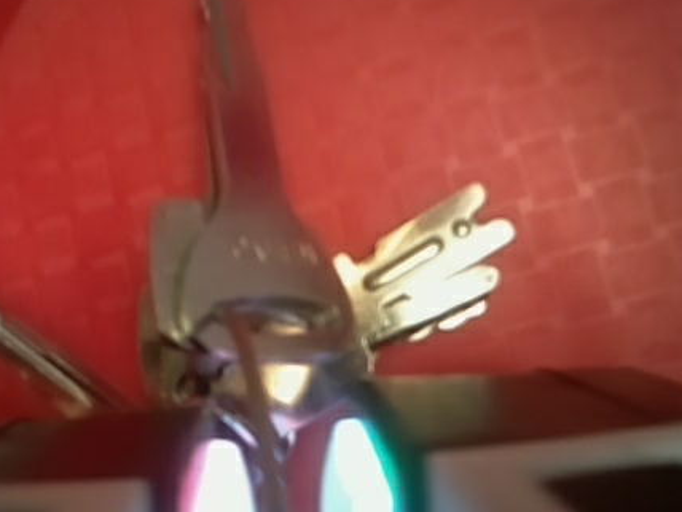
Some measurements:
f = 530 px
How much distance lies between the keys at (257, 249) and the point at (397, 345), point to point, in millimetres? Number only.
Answer:
25
Straight-line distance, the point at (488, 128) to the point at (528, 125), in millimetres? Number only.
Answer:
6
What's the as-the-crow-flies distance from the point at (83, 315) to the point at (368, 334), in millimetres? Number only.
Answer:
43
Depth estimate for the point at (139, 37), please. Use millimetres. Number only.
Answer:
80
